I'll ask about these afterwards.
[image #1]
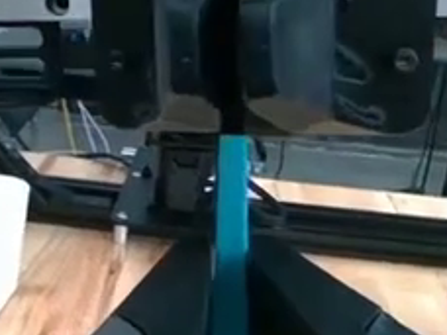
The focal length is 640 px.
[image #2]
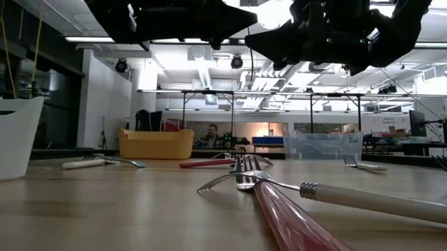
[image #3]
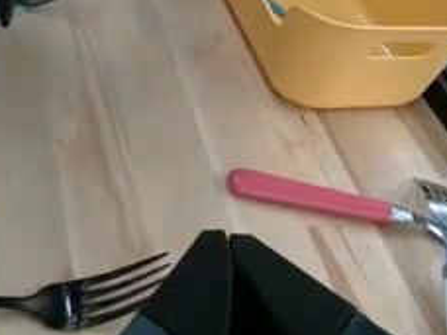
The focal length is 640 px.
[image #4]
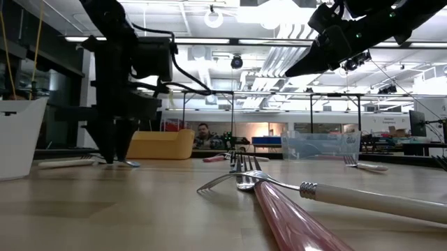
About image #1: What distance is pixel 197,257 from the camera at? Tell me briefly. The camera is separated from pixel 197,257 by 0.093 meters.
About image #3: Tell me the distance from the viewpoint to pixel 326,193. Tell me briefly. From the lens, pixel 326,193 is about 0.381 meters away.
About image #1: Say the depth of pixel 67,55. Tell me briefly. Pixel 67,55 lies at roughly 0.171 meters from the camera.
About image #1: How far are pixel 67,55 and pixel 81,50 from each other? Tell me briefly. The segment joining pixel 67,55 and pixel 81,50 has a length of 0.005 meters.
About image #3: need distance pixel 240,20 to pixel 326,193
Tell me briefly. The distance of pixel 240,20 from pixel 326,193 is about 0.172 meters.
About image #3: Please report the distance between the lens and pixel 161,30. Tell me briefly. From where the picture was taken, pixel 161,30 is about 0.467 meters away.
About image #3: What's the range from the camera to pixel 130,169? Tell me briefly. From where the picture was taken, pixel 130,169 is about 0.367 meters away.
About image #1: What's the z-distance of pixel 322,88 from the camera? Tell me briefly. From the lens, pixel 322,88 is about 0.114 meters away.
